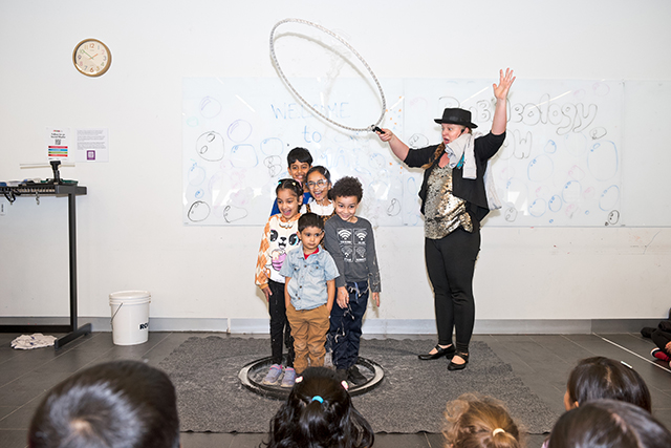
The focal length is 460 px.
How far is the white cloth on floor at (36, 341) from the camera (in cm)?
324.4
